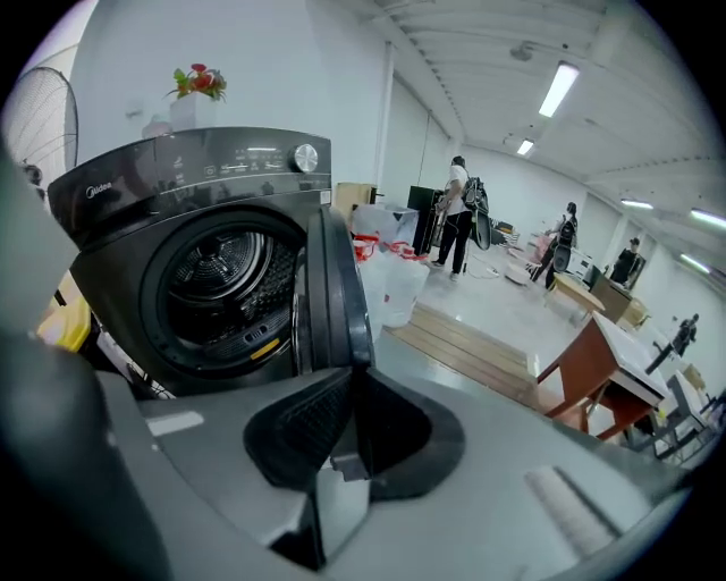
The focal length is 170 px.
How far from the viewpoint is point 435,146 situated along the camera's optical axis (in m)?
2.940

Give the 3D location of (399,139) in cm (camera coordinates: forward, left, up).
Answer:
(197.4, -53.8, 208.9)

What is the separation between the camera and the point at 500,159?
3.102 meters

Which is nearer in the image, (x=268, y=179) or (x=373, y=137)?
(x=268, y=179)

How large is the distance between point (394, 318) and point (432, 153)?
3821 millimetres

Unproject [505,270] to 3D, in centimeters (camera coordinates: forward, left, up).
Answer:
(250.8, -253.8, 25.8)

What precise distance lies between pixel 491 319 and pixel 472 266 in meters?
1.356

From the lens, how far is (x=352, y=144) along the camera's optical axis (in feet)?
4.179

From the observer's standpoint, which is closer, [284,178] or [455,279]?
[284,178]

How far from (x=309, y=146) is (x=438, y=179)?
4500 millimetres

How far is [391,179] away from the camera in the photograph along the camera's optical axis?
218.7 centimetres

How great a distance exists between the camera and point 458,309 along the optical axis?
153.3 cm

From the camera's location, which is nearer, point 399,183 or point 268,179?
point 268,179

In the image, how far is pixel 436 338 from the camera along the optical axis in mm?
1071

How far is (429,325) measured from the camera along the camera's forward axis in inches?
47.36

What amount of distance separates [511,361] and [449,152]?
5.057 metres

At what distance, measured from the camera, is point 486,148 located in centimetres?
325.7

